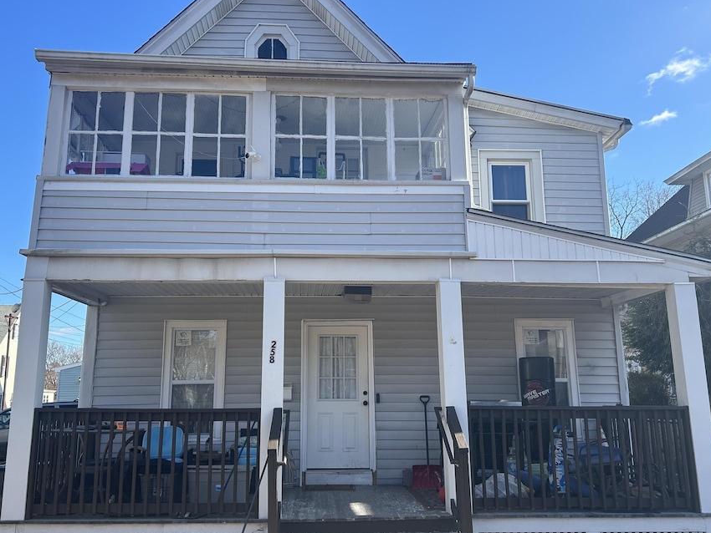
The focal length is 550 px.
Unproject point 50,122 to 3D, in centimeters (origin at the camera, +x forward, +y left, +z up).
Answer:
(611, 343, 162)

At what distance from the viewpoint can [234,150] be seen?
23.4 feet

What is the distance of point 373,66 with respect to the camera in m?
6.40

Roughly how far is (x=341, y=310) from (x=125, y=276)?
316 cm

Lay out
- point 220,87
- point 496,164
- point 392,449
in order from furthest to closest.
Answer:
1. point 496,164
2. point 392,449
3. point 220,87

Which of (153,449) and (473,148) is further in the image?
(473,148)

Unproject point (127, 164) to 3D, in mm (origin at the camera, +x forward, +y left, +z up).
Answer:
(6151, 2572, 1146)

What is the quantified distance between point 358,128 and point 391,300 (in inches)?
99.4

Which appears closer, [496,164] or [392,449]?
[392,449]

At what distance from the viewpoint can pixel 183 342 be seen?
25.8 ft

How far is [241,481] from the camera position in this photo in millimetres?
5896

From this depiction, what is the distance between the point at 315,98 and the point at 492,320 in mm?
4082

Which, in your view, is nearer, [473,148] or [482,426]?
[482,426]

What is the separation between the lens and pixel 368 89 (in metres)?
6.58

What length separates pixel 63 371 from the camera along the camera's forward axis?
26.4m

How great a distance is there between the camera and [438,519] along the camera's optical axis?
5463mm

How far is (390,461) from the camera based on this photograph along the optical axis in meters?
7.58

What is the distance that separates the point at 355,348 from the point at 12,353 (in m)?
26.0

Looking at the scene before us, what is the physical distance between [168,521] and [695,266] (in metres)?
6.20

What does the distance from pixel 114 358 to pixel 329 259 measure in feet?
12.6

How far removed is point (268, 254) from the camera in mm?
5953

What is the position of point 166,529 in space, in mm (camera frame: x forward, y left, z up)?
(5247, 1836, -2560)

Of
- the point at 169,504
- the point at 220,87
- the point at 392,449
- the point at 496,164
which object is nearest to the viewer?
the point at 169,504
